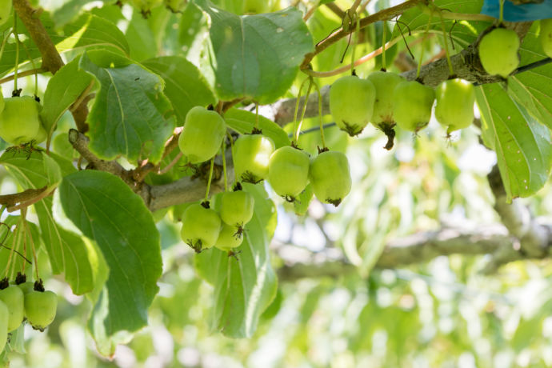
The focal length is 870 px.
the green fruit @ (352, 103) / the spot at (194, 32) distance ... 20.2 cm
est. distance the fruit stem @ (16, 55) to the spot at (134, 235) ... 11.1 cm
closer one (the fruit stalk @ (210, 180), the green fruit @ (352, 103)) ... the green fruit
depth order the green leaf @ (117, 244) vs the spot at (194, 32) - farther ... the spot at (194, 32)
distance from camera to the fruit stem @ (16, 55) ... 41.9 cm
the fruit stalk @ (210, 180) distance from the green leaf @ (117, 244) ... 6.7 cm
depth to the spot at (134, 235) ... 38.4 cm
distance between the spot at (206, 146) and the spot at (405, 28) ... 12.0 cm
